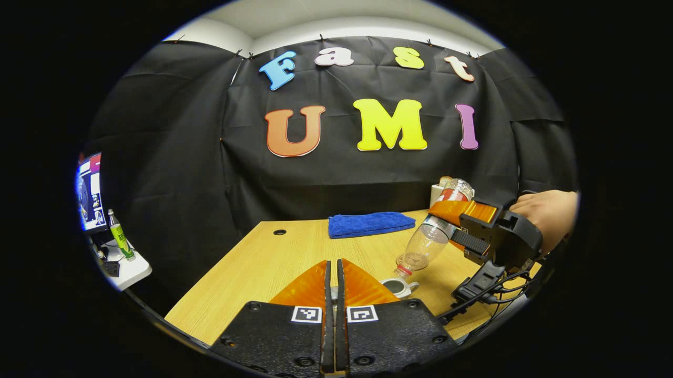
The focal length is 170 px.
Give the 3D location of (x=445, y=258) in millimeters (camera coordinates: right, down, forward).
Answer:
(295, 207, 345)

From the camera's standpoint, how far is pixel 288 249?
46.4 centimetres

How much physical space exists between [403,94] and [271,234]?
932mm

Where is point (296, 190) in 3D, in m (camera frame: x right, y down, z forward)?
(-0.177, -0.002, 0.736)

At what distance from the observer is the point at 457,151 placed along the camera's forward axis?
2.114ft

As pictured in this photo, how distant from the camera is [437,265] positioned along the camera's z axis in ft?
1.052

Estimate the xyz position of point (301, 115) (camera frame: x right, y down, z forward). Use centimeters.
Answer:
(-17.1, -41.8, 72.1)

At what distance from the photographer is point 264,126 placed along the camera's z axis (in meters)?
0.719

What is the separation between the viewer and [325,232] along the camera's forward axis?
23.66 inches

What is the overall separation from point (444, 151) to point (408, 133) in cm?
20.6

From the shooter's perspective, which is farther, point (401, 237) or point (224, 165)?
point (224, 165)

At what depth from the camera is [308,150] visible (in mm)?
718

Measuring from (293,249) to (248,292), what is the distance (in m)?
0.230

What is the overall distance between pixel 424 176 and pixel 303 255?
0.625m

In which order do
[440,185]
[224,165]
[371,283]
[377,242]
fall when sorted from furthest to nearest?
[224,165], [440,185], [377,242], [371,283]

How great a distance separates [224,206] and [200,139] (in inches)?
15.82

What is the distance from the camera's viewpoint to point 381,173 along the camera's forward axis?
2.308ft

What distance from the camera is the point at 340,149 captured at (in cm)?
71.1

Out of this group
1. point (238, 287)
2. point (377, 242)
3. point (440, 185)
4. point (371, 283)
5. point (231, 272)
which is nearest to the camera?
point (371, 283)

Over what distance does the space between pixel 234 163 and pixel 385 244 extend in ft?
2.600

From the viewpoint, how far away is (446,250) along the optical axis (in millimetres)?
381
